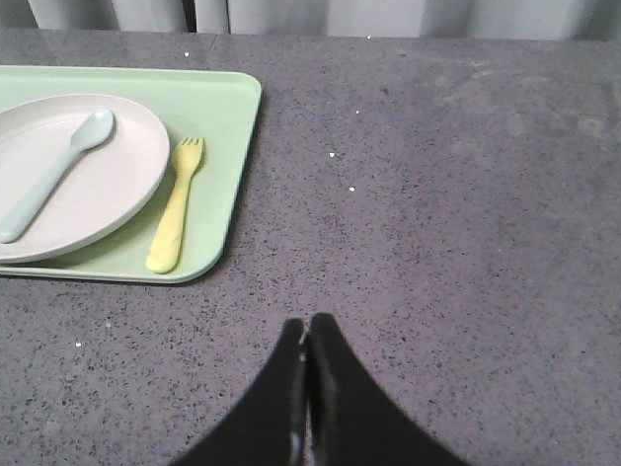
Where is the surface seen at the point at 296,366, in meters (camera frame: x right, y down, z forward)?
(-0.003, 0.024, 0.089)

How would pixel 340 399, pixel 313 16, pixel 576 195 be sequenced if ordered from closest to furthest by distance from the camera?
pixel 340 399
pixel 576 195
pixel 313 16

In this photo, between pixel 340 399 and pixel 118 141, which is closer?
pixel 340 399

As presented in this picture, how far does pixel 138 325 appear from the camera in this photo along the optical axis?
13.17 inches

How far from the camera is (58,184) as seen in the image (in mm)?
413

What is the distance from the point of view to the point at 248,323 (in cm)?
33.4

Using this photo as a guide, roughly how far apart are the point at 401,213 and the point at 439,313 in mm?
94

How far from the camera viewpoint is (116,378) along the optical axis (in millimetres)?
311

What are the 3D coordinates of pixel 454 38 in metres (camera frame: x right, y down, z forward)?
(0.170, -0.229, 0.574)

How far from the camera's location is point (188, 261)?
364mm

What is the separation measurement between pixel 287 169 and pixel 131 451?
25.0 cm

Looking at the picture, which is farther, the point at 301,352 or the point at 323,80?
the point at 323,80

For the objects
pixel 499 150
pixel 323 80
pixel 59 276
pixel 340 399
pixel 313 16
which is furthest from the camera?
pixel 313 16

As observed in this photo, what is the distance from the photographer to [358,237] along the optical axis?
0.38 metres

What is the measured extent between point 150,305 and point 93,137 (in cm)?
19.0

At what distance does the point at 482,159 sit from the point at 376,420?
404mm

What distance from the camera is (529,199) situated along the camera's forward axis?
0.41m

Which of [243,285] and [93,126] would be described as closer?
[243,285]

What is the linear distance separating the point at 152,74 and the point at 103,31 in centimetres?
14.3

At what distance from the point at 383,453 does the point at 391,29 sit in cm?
59.4

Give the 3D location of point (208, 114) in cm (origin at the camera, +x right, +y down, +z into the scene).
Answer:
(-10.2, -11.9, 48.4)

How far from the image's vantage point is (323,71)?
1.756 ft

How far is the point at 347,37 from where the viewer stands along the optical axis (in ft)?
1.91
